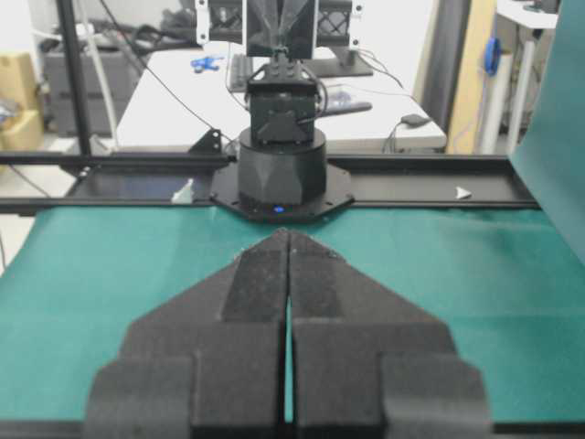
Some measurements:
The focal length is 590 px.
What distance separates pixel (376, 208) from the camera (centimetres)?
Estimated at 83.3 centimetres.
How far from the camera would you say pixel (298, 31) is (centimetres)?
Pixel (298, 31) sits about 69.7 centimetres away.
Tell me the distance from the viewpoint to pixel (78, 88). Give it in centimetres.
It's 92.0 centimetres away.
What is the distance between the camera and pixel (271, 150) (centimetres)?
76.7 centimetres from the camera.
